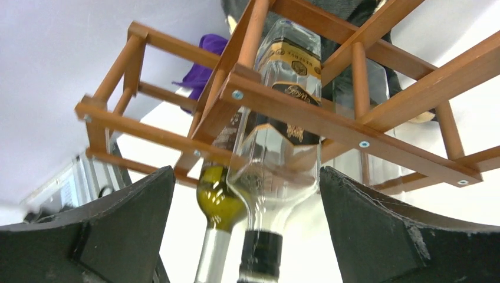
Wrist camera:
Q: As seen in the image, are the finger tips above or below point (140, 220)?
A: above
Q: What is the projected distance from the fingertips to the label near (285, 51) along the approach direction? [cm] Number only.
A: 15.0
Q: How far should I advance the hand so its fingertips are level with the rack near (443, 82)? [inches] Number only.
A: 1.4
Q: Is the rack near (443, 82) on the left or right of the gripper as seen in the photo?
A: right
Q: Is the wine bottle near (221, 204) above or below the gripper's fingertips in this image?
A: below
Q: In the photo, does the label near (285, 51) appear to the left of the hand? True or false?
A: false
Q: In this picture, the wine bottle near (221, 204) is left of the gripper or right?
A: left
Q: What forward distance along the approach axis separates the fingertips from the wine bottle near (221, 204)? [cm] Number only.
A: 4.3
